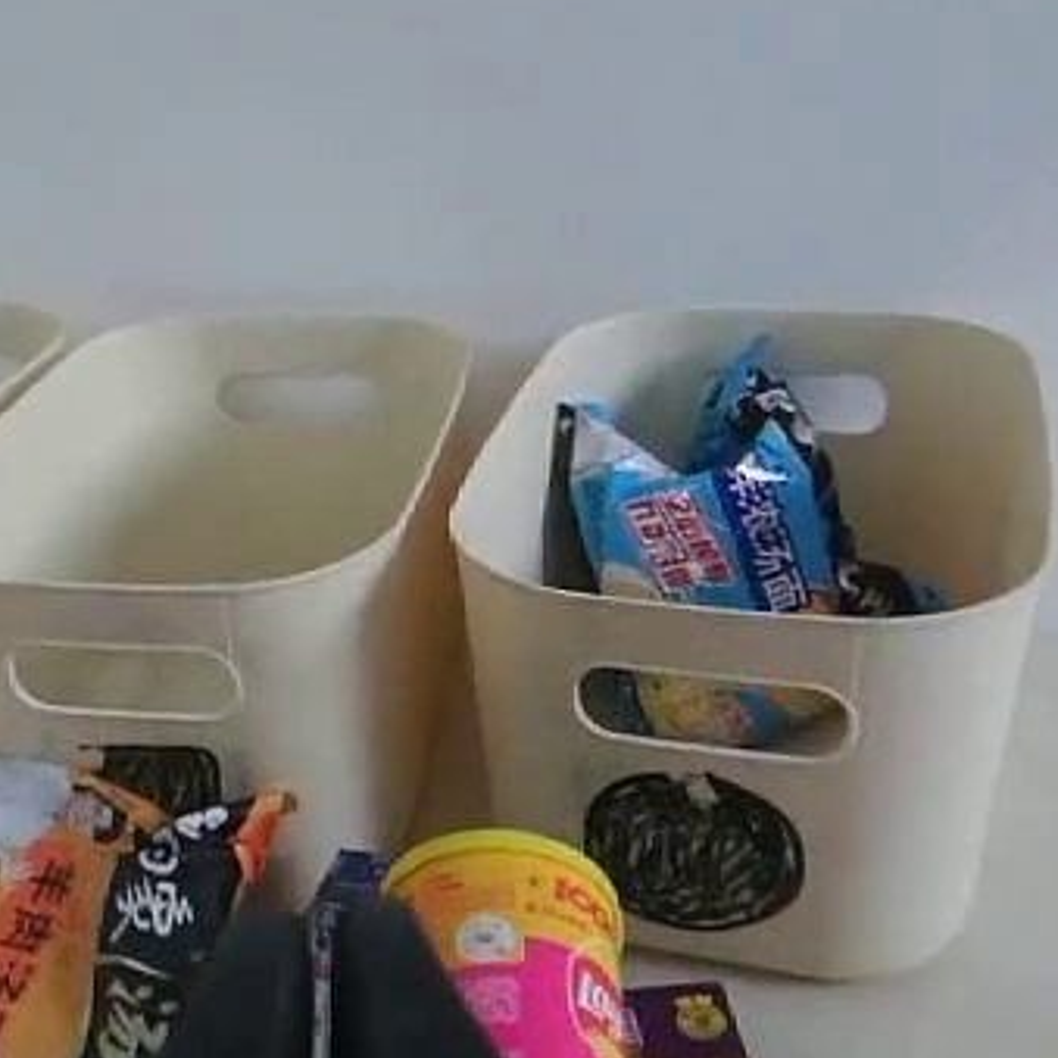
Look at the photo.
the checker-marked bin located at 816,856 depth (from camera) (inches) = 18.5
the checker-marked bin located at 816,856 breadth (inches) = 6.3
